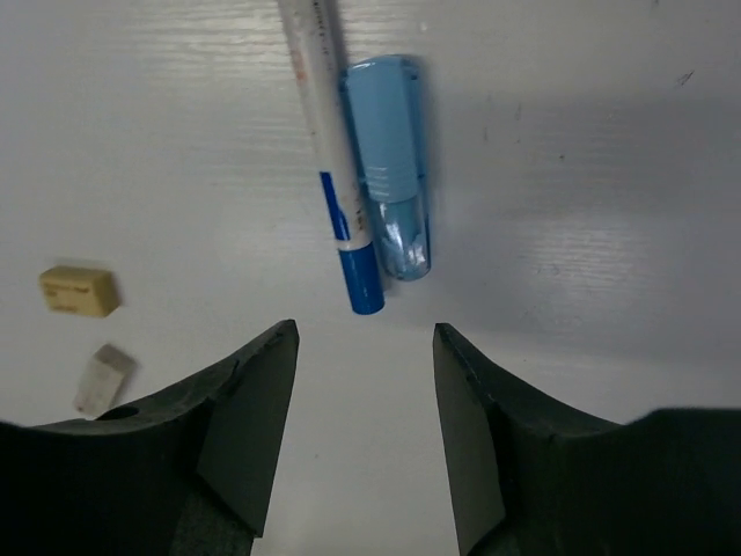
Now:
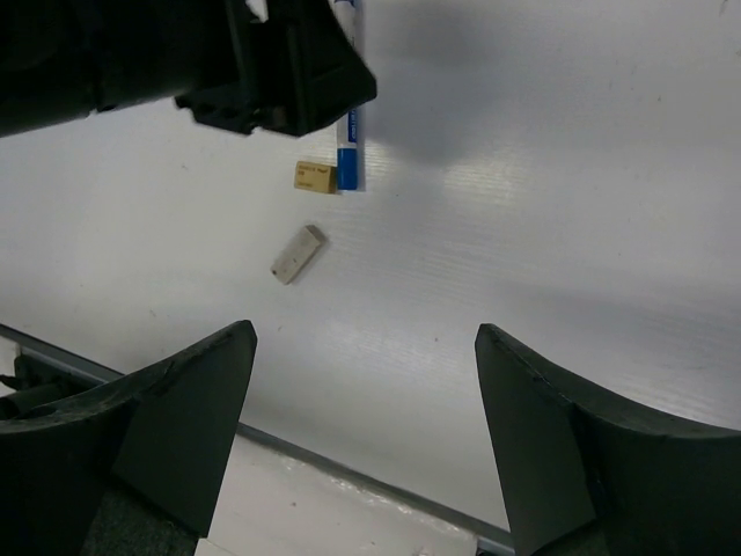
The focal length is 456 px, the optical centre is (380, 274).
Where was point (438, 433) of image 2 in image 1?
[346, 536]
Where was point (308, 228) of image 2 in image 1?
[99, 357]
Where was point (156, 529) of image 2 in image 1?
on the gripper
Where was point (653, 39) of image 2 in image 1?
[542, 63]
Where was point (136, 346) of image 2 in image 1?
out of view
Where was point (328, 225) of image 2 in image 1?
[126, 347]
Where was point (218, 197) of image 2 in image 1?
out of view
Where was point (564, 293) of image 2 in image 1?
hidden
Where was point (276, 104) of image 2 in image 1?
out of view
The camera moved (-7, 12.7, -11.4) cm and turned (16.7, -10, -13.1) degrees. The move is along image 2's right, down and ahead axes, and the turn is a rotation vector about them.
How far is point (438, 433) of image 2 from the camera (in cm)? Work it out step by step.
Match in image 1: (346, 536)
Lens distortion: small
Corrected for the turn = (346, 536) rotated by (-16.7, 10, 13.1) degrees = (337, 740)
Shift in y = 740 - 433 = 307 px
Pixels from centre = 740 - 274 = 466 px
Depth = (focal length * move down - pixels from centre * move ahead) / shift = (456 * 12.7 - 466 * (-11.4)) / 307 = (5791.2 - (-5312.4)) / 307 = 11103.6 / 307 = 36.2 cm
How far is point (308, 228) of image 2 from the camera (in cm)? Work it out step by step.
Match in image 1: (99, 357)
Lens distortion: small
Corrected for the turn = (99, 357) rotated by (-16.7, 10, 13.1) degrees = (157, 431)
Shift in y = 431 - 228 = 203 px
Pixels from centre = 431 - 274 = 157 px
Depth = (focal length * move down - pixels from centre * move ahead) / shift = (456 * 12.7 - 157 * (-11.4)) / 203 = (5791.2 - (-1789.8)) / 203 = 7581 / 203 = 37.3 cm
